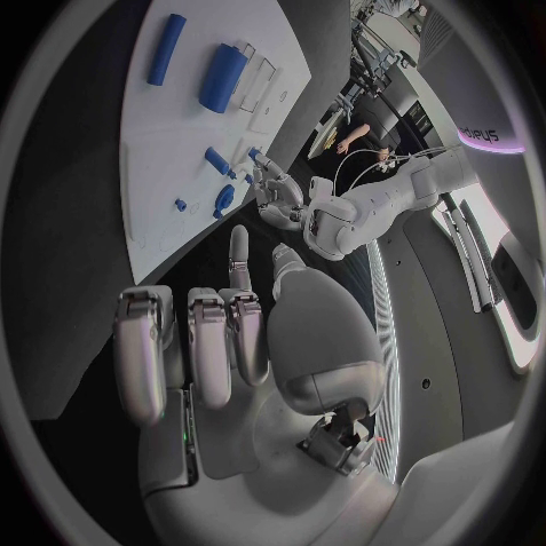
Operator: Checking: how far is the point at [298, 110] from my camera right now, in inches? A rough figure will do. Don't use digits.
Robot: fourteen inches
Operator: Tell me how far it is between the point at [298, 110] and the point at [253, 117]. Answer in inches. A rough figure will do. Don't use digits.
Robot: ten inches
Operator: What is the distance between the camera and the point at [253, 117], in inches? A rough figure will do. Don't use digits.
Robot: nine inches
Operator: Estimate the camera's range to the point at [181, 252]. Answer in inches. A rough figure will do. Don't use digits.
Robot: thirteen inches
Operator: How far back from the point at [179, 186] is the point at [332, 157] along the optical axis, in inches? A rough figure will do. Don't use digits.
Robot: eighty-eight inches
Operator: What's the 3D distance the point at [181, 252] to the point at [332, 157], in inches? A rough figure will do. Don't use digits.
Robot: one hundred sixteen inches
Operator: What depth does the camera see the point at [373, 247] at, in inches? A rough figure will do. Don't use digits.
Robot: one hundred six inches
